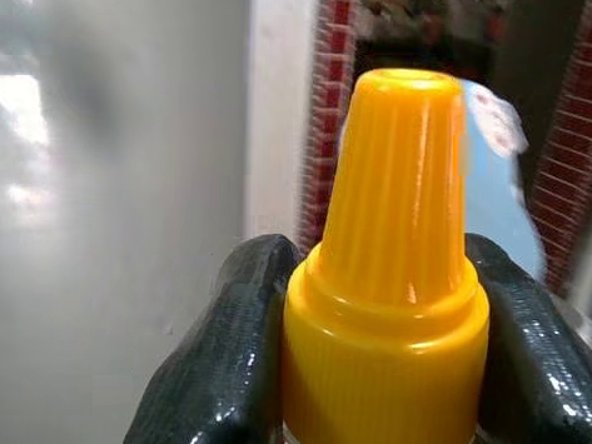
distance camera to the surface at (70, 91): 37.3 centimetres
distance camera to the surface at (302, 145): 101.4 centimetres
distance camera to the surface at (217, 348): 6.4 centimetres
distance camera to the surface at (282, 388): 7.3 centimetres
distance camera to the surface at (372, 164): 6.2 centimetres
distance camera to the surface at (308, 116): 99.6 centimetres
